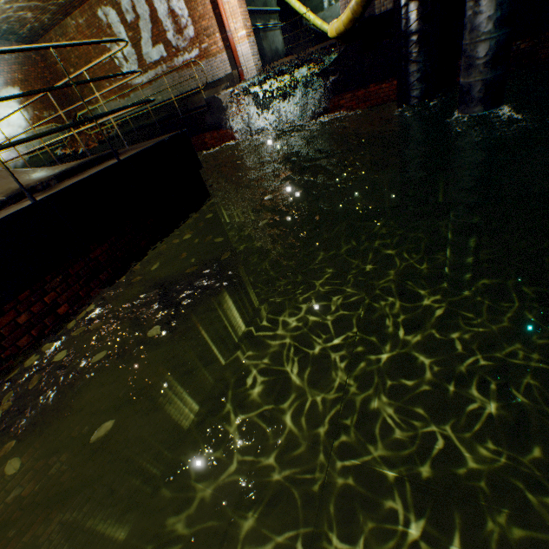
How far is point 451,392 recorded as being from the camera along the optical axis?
17.4 ft

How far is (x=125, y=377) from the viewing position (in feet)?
13.1

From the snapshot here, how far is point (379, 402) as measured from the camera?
17.8ft

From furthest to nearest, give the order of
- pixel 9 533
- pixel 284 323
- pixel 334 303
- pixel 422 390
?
pixel 334 303, pixel 284 323, pixel 422 390, pixel 9 533

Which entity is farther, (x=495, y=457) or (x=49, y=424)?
(x=495, y=457)

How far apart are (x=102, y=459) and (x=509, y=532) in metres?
5.46

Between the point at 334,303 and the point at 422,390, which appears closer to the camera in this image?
the point at 422,390

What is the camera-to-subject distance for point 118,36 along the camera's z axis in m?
11.2

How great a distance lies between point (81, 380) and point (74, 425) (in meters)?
0.54

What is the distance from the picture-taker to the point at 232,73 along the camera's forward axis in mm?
9906

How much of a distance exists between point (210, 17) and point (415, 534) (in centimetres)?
1437

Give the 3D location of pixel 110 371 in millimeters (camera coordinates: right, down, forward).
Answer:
(-2258, 1340, 3807)

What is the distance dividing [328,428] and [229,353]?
250 centimetres

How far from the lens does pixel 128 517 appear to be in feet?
13.4

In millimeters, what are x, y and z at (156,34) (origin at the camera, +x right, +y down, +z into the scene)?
(-4480, -9124, 10575)

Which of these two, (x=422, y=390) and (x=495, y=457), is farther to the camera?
(x=422, y=390)

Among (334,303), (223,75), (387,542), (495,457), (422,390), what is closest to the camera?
(387,542)

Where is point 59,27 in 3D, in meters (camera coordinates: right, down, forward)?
(-9.14, -10.50, 11.81)

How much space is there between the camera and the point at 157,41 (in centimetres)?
1072

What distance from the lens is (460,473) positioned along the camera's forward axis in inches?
166

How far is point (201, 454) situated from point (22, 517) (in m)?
2.46

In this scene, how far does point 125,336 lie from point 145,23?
41.0 ft

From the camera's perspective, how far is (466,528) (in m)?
3.76
